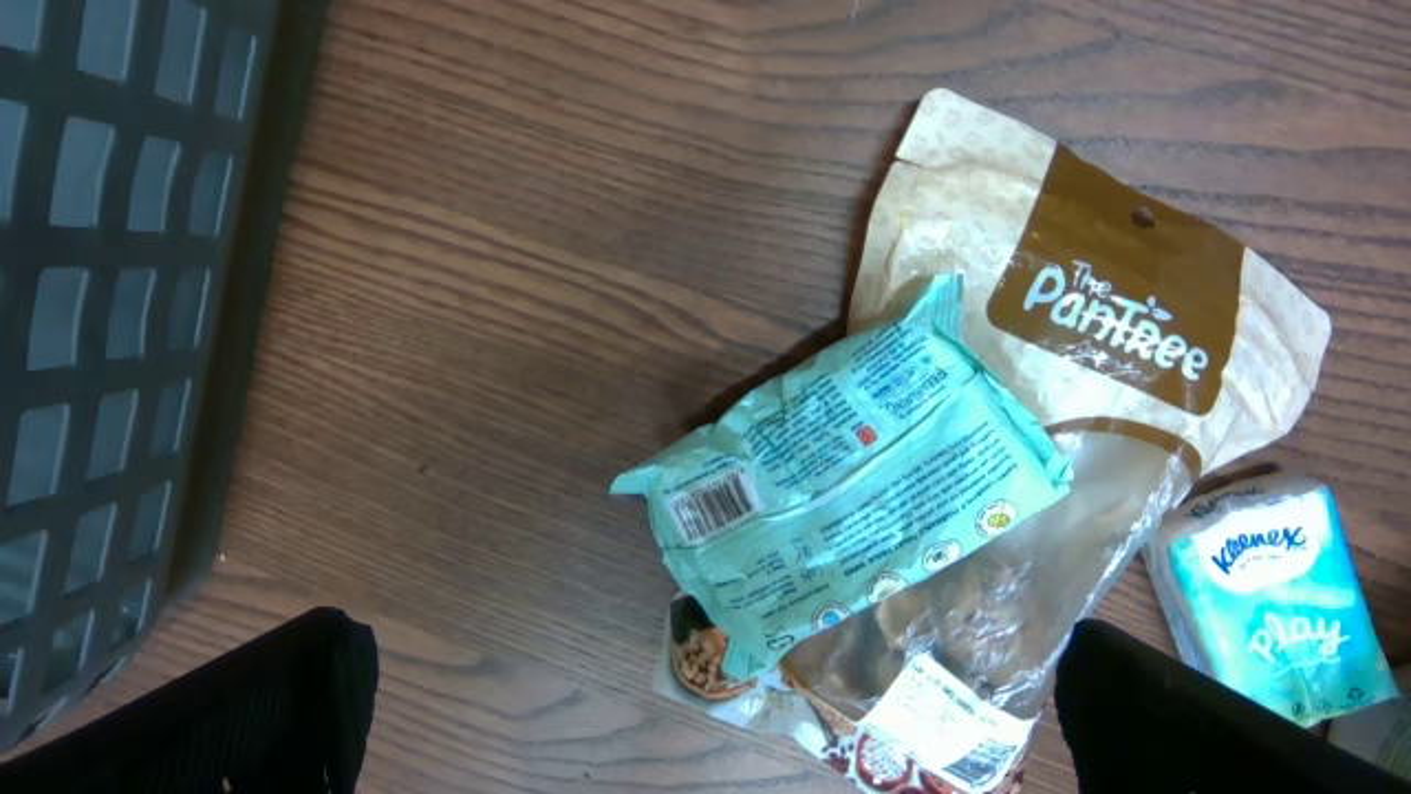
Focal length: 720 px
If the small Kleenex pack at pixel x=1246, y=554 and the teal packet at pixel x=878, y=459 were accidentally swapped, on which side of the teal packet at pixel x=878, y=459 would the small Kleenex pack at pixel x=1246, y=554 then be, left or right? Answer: Left
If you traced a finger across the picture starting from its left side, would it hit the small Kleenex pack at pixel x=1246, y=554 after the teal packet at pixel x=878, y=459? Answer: Yes
